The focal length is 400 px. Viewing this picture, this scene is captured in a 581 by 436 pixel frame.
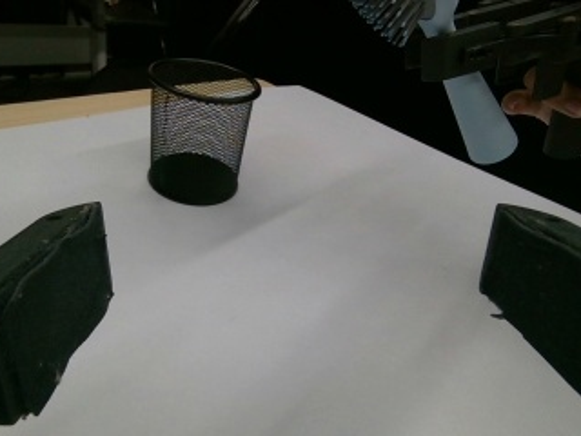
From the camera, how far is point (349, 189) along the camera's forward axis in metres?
0.431

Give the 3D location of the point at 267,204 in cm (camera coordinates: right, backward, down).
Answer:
(-2.2, -36.8, -1.3)

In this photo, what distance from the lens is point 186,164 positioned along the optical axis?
0.313m

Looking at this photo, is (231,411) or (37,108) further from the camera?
(37,108)

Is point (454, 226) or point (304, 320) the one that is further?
point (454, 226)

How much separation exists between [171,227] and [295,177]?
6.33 inches

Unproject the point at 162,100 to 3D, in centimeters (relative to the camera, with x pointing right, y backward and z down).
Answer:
(-9.6, -28.9, -8.7)

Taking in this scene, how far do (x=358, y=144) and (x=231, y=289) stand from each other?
1.117ft

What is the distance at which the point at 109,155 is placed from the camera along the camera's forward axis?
0.367m

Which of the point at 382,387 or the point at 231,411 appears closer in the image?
the point at 231,411

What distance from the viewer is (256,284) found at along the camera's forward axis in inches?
11.04

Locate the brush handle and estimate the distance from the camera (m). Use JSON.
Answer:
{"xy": [474, 113], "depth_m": 0.244}

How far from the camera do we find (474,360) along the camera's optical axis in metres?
0.274

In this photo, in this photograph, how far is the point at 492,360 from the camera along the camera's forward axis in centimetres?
27.9

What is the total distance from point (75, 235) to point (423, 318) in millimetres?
273

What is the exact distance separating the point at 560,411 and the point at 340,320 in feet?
0.484

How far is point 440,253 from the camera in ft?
1.225

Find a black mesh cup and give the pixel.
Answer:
(198, 133)

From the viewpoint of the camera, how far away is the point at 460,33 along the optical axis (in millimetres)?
210
